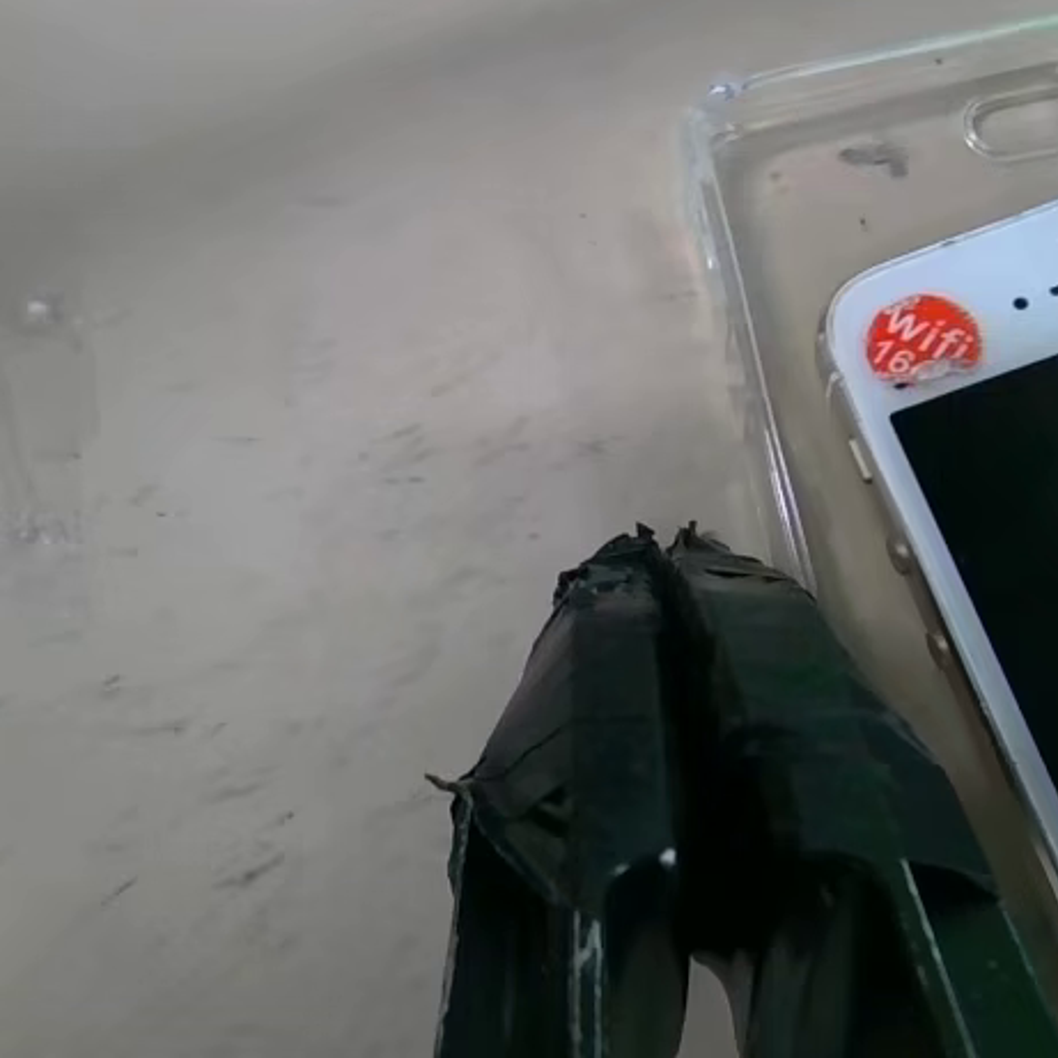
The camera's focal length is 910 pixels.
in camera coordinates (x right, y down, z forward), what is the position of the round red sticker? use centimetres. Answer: (4.0, -1.9, 10.3)
